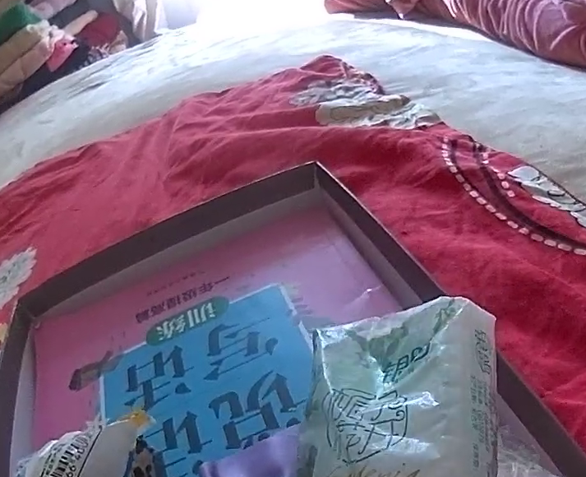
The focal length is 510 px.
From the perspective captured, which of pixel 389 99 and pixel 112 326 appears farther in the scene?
pixel 389 99

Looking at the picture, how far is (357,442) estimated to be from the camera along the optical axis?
104mm

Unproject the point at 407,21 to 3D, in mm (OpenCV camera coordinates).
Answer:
(186, -410, 869)

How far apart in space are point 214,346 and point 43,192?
0.442 m

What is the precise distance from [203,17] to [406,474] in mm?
2959

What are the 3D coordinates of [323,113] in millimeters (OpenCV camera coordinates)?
(26, -123, 492)

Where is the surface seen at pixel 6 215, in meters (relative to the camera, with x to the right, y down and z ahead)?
(-0.358, -0.050, 0.566)

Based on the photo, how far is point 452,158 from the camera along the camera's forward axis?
32.9 cm

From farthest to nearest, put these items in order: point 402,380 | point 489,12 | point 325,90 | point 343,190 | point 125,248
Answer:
point 489,12 > point 325,90 > point 125,248 > point 343,190 > point 402,380

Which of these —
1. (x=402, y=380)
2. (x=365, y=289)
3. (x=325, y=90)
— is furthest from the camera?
(x=325, y=90)

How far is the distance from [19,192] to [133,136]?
0.165 metres

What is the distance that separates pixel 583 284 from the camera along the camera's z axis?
0.219 m

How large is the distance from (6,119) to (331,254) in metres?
1.553

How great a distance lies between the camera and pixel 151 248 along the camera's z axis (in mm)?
330

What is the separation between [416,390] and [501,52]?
648mm

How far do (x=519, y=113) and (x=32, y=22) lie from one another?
6.241 feet

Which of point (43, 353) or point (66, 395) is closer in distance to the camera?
point (66, 395)

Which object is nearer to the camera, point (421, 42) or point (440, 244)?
point (440, 244)

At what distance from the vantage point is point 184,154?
19.17 inches

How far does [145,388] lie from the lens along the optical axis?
0.810ft

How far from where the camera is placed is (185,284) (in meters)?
0.308

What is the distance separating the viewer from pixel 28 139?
97.4 centimetres

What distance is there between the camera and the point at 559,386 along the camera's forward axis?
0.587ft
